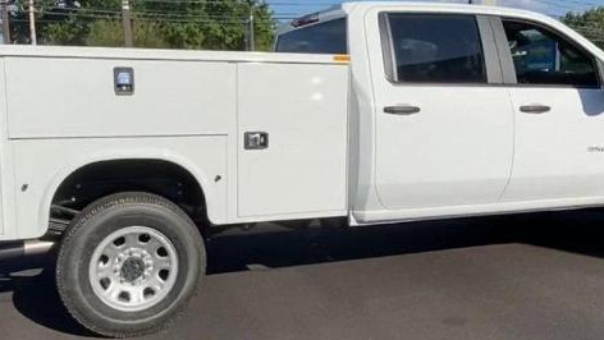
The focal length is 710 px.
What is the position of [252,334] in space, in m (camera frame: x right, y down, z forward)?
(-0.31, 1.03, 4.44)

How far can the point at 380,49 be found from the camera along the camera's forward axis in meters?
4.95

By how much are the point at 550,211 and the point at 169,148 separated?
3258mm

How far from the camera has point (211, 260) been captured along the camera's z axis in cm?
624

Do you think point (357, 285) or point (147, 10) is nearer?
point (357, 285)

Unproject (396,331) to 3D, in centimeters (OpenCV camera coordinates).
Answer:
(59, 102, 444)

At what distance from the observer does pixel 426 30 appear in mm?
5142

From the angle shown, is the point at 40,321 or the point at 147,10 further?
the point at 147,10

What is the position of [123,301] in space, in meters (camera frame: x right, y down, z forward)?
(-1.11, 0.82, 4.39)

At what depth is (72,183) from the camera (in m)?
4.37

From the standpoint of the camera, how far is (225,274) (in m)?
5.81

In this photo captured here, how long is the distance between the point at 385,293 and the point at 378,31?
1.89 metres

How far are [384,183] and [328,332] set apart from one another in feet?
3.65

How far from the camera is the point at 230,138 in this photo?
443 cm

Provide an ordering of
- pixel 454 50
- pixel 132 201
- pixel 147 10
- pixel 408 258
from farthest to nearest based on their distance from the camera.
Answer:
pixel 147 10, pixel 408 258, pixel 454 50, pixel 132 201

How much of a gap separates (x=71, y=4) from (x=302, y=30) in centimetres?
6256

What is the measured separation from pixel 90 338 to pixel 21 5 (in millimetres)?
57654

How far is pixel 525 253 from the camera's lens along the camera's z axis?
6.29 meters

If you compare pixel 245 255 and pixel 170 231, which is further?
pixel 245 255

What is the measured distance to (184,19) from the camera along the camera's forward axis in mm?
59574

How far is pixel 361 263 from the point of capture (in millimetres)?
6034

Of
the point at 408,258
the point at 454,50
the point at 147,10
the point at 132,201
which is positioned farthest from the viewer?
the point at 147,10

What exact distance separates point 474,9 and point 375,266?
220 centimetres
